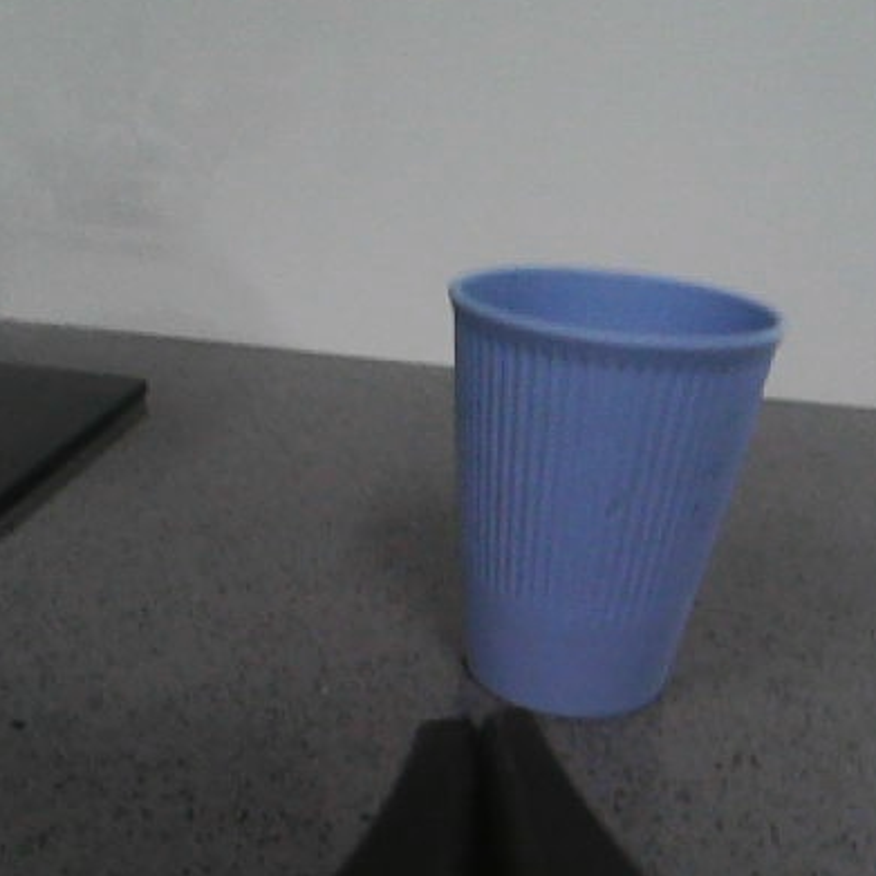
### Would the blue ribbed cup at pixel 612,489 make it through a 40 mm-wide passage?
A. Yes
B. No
B

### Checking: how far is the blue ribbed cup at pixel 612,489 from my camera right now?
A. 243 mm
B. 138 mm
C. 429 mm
A

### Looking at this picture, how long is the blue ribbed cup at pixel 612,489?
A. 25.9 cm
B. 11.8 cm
B

